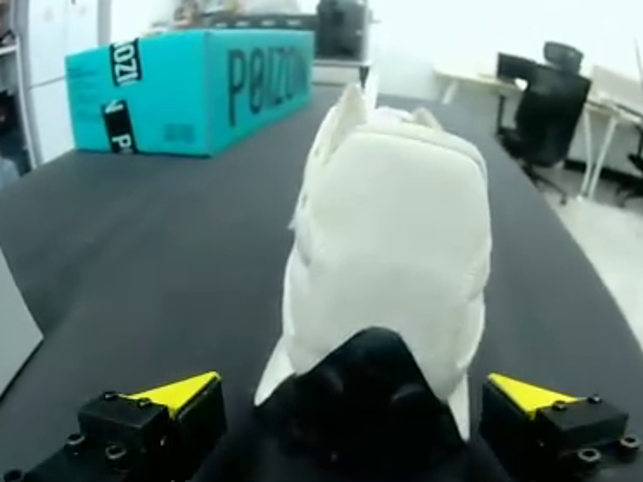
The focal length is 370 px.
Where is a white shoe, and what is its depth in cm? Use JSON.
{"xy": [391, 253], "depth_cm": 8.9}
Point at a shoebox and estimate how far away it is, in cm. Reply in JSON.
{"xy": [190, 92], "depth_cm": 37.3}
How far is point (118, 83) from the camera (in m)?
0.377
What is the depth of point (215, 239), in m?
0.258
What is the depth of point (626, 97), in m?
2.659
